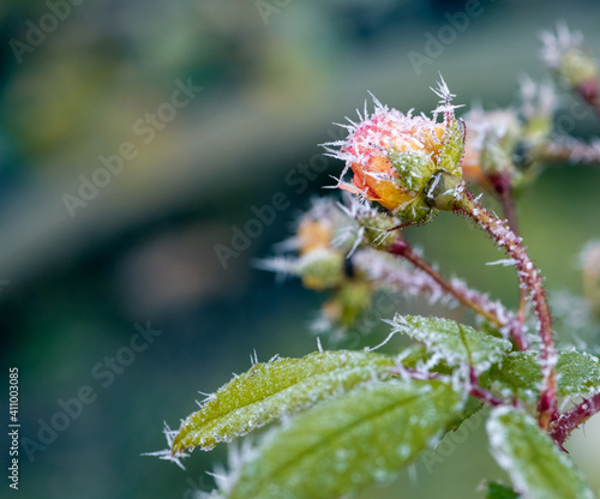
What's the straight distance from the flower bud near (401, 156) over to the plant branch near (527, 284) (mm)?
27 millimetres

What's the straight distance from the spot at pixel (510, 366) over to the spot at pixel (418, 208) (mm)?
29 millimetres

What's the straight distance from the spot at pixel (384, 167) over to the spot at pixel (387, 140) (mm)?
4 millimetres

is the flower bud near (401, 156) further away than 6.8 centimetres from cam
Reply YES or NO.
YES

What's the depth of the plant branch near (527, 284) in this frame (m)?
0.142 metres

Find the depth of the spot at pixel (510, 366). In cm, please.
13.2 centimetres

